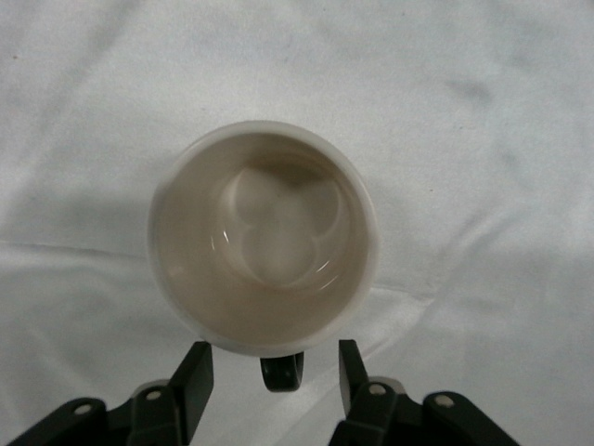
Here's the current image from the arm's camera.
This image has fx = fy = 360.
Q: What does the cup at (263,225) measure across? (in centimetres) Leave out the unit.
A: 12.2
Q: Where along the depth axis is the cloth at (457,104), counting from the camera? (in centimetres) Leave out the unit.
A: 21.2
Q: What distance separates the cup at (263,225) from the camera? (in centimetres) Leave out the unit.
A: 21.2
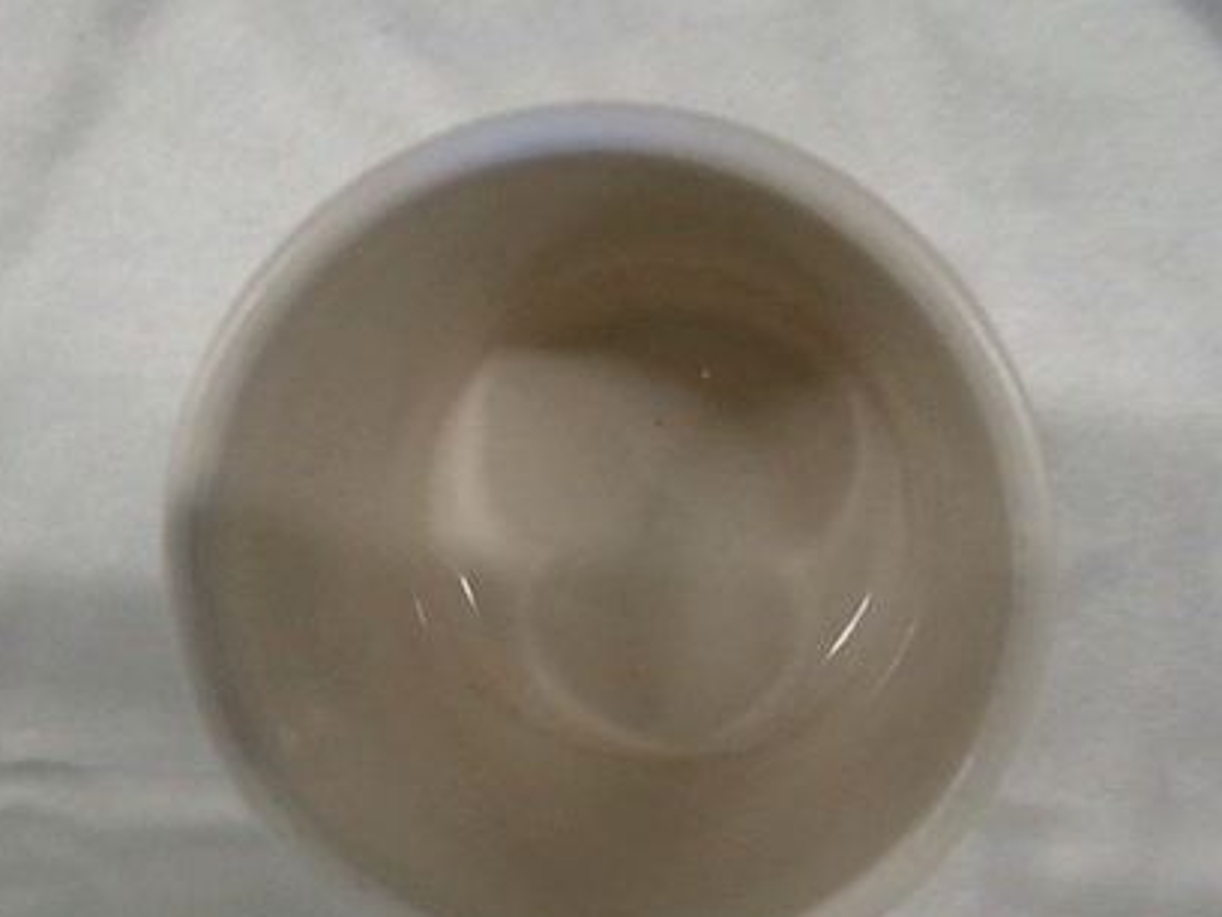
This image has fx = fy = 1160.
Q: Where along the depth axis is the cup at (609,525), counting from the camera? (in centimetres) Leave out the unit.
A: 19.4
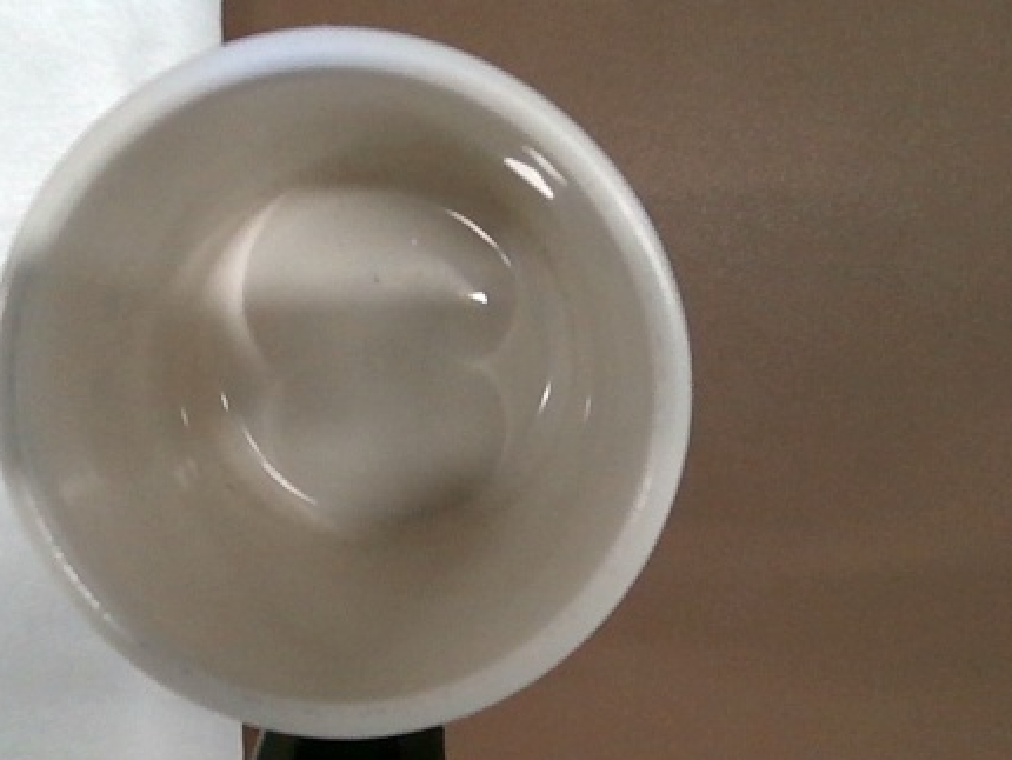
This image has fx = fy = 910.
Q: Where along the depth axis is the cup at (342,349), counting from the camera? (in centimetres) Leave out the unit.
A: 19.9
